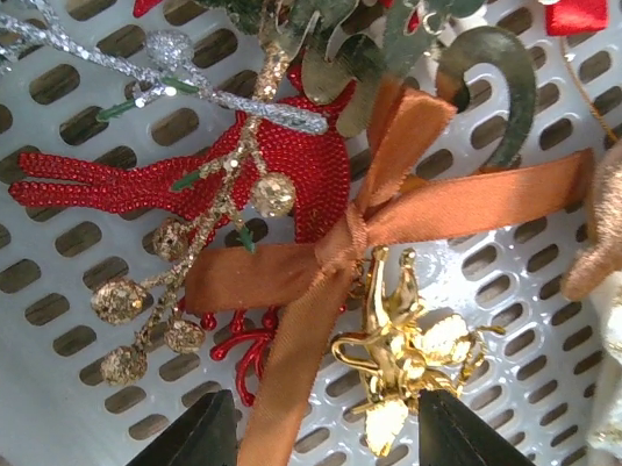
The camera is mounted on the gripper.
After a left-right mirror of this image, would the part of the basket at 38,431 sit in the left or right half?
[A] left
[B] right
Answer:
[B] right
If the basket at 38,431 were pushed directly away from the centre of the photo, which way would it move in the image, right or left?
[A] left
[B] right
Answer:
[A] left
